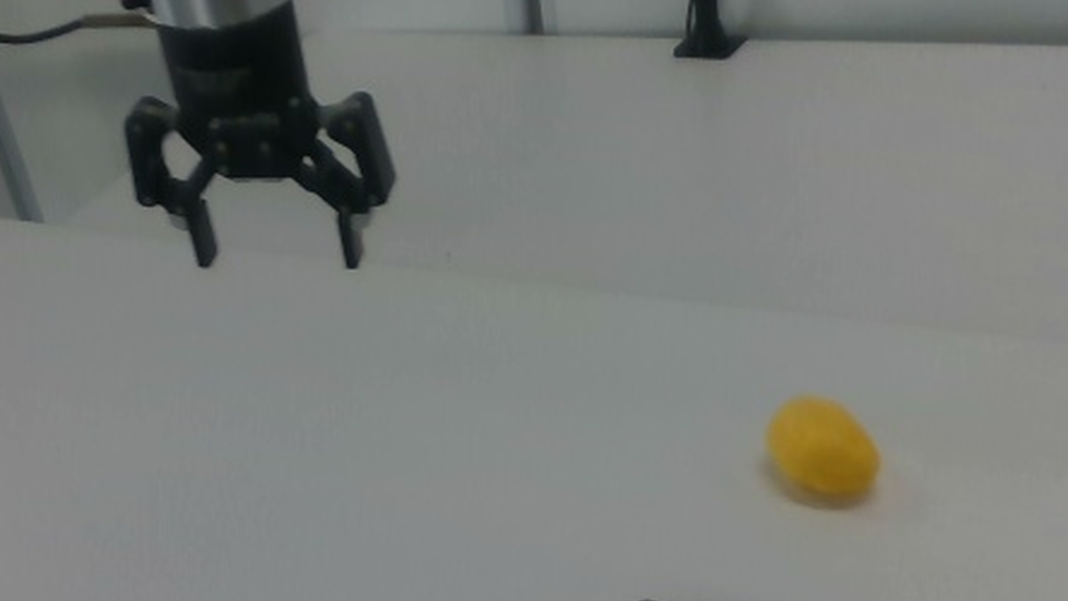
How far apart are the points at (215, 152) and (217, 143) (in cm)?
0.7
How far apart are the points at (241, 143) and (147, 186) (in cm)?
6.9
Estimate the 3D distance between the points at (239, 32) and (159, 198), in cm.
13.8
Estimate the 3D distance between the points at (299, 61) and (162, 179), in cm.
12.6
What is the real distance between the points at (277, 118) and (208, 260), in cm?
11.7
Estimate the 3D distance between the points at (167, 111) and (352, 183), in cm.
11.2
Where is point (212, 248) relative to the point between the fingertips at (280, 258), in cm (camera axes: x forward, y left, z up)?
1.2, 4.2, 0.7
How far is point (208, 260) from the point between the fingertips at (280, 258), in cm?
4.4
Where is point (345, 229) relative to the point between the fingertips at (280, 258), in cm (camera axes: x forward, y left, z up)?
-3.7, -4.0, 1.4
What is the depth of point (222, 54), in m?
0.756
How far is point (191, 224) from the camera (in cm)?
85.9
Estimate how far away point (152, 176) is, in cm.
84.2
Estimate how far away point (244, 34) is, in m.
0.754
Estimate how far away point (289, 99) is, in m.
0.794
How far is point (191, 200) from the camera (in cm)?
84.7
